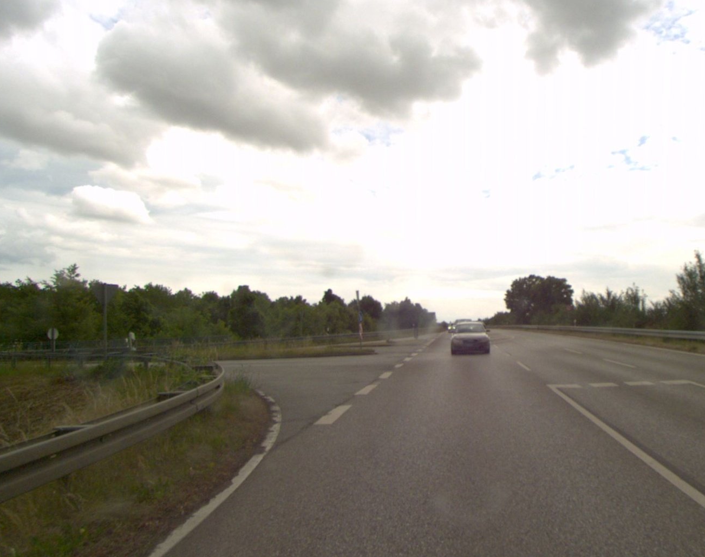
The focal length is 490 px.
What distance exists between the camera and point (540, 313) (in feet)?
205

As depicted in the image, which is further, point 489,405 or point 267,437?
point 489,405

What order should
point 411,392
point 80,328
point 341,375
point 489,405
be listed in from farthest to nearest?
point 80,328
point 341,375
point 411,392
point 489,405

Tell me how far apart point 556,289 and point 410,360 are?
62725mm

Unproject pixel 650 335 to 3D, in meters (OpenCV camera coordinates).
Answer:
(14.87, 2.77, 21.88)

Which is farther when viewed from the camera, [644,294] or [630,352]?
[644,294]

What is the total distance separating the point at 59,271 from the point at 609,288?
147ft

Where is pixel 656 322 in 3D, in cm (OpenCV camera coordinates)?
(1795, 247, 2587)

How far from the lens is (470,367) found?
16.0 meters

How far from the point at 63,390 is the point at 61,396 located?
66 centimetres

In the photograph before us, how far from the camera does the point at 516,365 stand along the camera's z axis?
1579 cm

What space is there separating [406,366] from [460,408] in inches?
347

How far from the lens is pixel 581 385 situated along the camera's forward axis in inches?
415

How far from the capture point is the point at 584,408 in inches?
311

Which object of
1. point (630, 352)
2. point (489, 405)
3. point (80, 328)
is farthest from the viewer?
point (80, 328)

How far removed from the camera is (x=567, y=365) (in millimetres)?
15050

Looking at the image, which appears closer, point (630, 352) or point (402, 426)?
point (402, 426)

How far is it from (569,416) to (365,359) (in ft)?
47.0

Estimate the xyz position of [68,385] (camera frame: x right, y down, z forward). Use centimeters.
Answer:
(-762, 310, 1556)

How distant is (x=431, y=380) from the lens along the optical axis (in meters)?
13.1

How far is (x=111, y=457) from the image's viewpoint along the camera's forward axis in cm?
471

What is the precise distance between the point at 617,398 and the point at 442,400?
3.53m

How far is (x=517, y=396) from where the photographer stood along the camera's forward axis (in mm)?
9694
